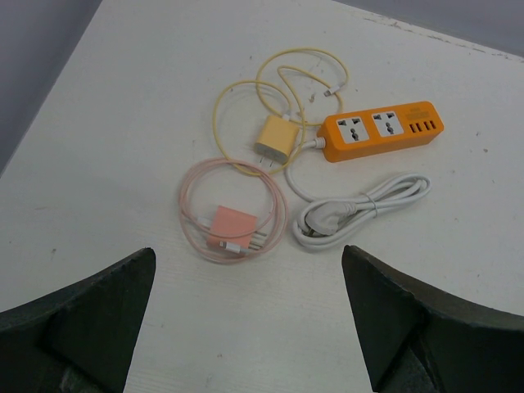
Does shifting the gripper leftward increase its distance from the yellow plug? Return JSON.
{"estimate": true}
Hey, the gripper's getting a bit close to the orange socket strip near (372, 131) — which way should it scoot sideways to line up? Return JSON.
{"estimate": "right"}
Along the gripper's pointing axis, does a displacement of 20 in leave the fingertips short of the plane level with the orange socket strip? Return JSON.
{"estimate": false}
